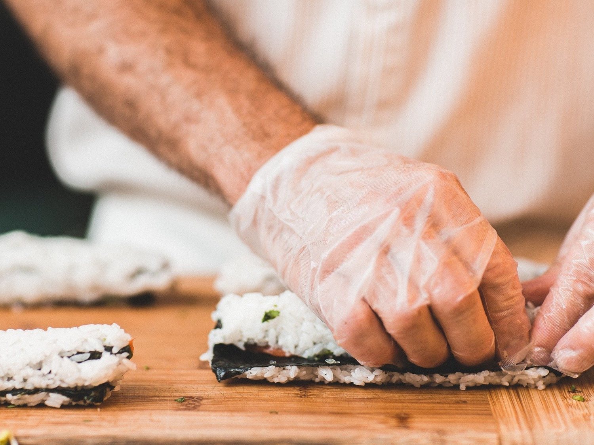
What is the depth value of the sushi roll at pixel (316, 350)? about 448 mm
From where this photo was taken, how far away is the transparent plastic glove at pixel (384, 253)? about 408 mm
